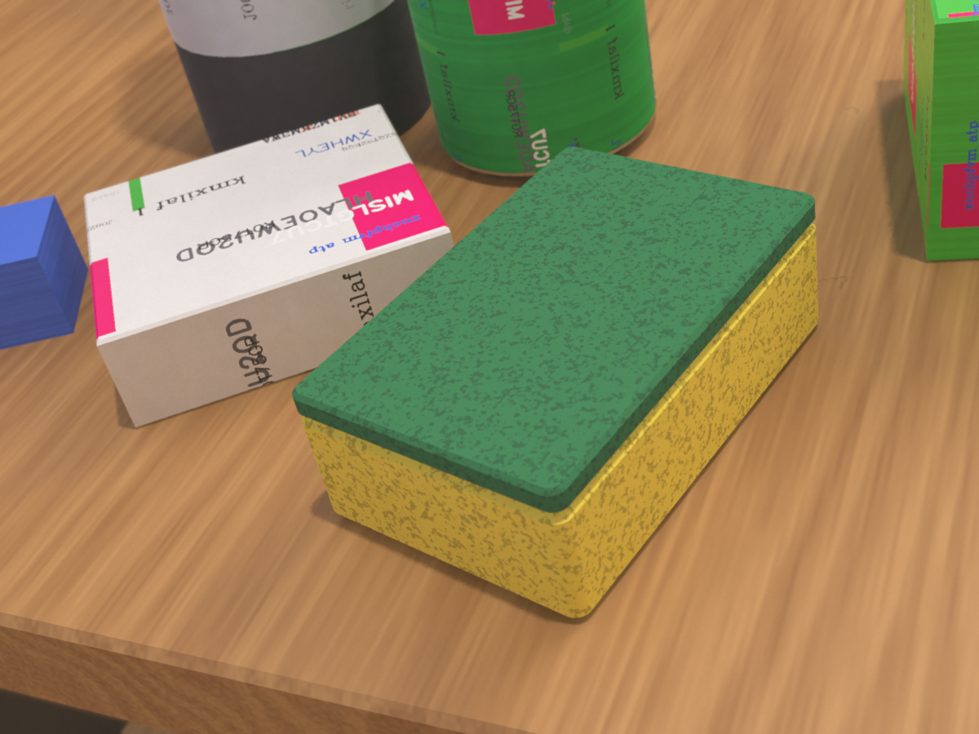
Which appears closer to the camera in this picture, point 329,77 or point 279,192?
point 279,192

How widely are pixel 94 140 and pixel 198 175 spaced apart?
113 millimetres

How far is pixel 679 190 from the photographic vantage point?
0.286 meters

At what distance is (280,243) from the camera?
315 mm

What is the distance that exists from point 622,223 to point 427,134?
13.9 cm

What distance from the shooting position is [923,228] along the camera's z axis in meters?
0.314

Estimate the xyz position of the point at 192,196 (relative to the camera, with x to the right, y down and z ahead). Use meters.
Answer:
(-0.079, -0.045, 0.342)

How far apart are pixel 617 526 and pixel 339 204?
0.127 m

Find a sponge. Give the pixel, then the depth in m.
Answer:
[565,370], 0.244 m

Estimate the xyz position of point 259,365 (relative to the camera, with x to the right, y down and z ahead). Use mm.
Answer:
(-56, 0, 312)

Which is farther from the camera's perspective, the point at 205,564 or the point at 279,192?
the point at 279,192

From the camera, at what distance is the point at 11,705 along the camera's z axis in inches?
43.02

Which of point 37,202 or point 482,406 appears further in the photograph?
point 37,202

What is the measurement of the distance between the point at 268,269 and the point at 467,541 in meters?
0.096

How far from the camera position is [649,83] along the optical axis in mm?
370

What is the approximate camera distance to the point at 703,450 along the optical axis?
262 mm

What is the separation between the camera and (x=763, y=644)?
230 millimetres

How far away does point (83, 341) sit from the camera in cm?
34.7
